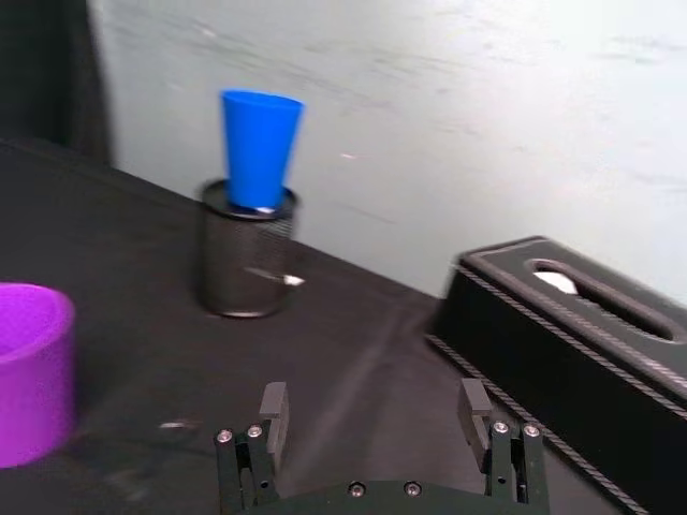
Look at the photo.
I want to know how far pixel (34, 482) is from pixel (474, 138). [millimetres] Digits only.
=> 611
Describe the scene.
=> A dark tabletop stands against a pale, scuffed wall, with a gripper's two fingers at the bottom edge. A blue cup sits on top of a dark mesh holder, and a purple container is partly in view on the left. On the right is a black box with pale stitching and a slot in its top.
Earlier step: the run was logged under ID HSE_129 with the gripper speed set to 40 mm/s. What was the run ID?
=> HSE_129
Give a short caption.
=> A gripper faces a dark table holding a blue cup on a mesh holder, a purple container and a black stitched box.
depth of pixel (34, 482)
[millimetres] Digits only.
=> 218
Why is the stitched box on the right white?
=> The stitched box on the right is actually black, with pale stitching along its edges.
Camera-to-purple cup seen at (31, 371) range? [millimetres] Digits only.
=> 188
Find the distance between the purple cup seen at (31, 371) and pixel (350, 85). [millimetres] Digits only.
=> 611
